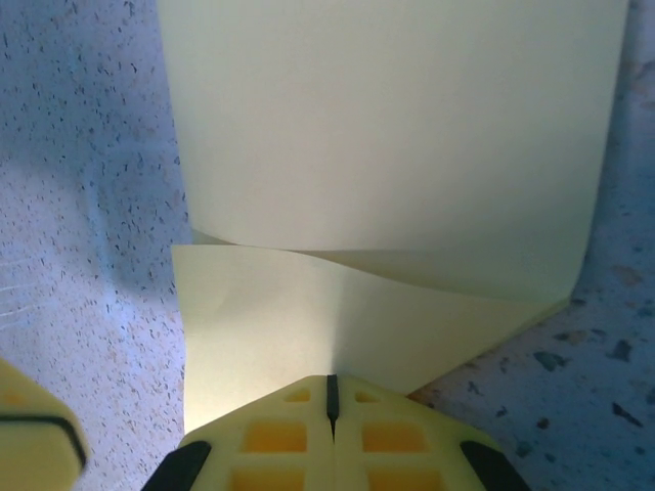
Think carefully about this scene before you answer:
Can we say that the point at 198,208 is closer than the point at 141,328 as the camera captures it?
Yes

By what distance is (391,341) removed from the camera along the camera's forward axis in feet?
0.27

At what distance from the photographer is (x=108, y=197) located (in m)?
0.15

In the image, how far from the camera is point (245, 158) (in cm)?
9.6

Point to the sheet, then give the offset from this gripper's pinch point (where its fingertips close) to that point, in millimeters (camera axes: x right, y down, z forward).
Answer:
(389, 133), offset (10, -56, -21)

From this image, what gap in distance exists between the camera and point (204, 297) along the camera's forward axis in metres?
0.12

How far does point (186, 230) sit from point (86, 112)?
0.07 m

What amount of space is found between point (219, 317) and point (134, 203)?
5.3cm

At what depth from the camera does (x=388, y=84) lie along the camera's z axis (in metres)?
0.07

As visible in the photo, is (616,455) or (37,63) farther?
(37,63)

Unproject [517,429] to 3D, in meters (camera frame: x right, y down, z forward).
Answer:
(0.033, 0.032, 0.070)

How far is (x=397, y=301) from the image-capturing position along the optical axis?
0.256ft

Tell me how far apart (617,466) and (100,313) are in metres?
0.19

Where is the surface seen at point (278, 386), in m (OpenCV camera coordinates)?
(-0.013, 0.037, 0.108)

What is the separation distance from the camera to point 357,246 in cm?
8.2

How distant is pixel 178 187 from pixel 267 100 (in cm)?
4.5

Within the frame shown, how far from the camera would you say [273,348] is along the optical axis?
10.5 centimetres
